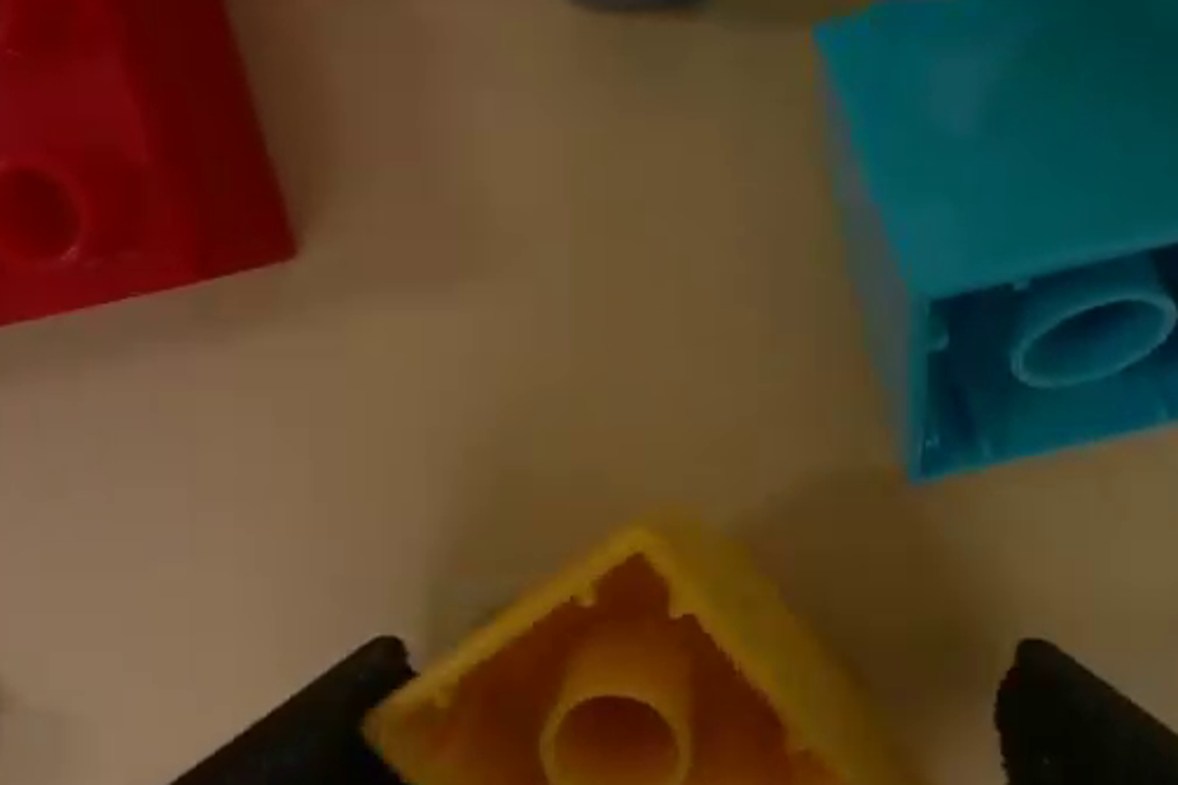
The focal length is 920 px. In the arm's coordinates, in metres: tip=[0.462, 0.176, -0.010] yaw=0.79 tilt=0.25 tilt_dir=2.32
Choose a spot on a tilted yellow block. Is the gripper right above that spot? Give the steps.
Tilted yellow block: pixel (742, 716)
Spot straight below the gripper: (707, 692)
Error right in the picture ≈ 0.004 m
Error up in the picture ≈ 0.002 m
Picture right, in the arm's axes = (cos(yaw), sin(yaw)) = (cos(0.79), sin(0.79)) = (0.704, 0.710)
Picture up, in the arm's axes = (-sin(yaw), cos(yaw)) = (-0.710, 0.704)
Move = error right × picture right + error up × picture up = 0.004 × (0.704, 0.710) + 0.002 × (-0.710, 0.704) = (0.001, 0.004) m
Goal = tip + move = (0.462, 0.176) + (0.001, 0.004) = (0.463, 0.180) m
Distance to move = √(0.001² + 0.004²) = 0.004 m
Lined up (within 0.02 m)? 0.004 < 0.02, so yes
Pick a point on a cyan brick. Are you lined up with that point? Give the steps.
Cyan brick: pixel (1083, 120)
Spot straight below the gripper: (707, 692)
Error right in the picture ≈ 0.029 m
Error up in the picture ≈ 0.056 m
Picture right, in the arm's axes = (cos(yaw), sin(yaw)) = (cos(0.79), sin(0.79)) = (0.704, 0.710)
Picture up, in the arm's axes = (-sin(yaw), cos(yaw)) = (-0.710, 0.704)
Move = error right × picture right + error up × picture up = 0.029 × (0.704, 0.710) + 0.056 × (-0.710, 0.704) = (-0.019, 0.060) m
Goal = tip + move = (0.462, 0.176) + (-0.019, 0.060) = (0.443, 0.236) m
Distance to move = √((-0.019)² + 0.060²) = 0.063 m
Lined up (within 0.02 m)? 0.063 ≥ 0.02, so no
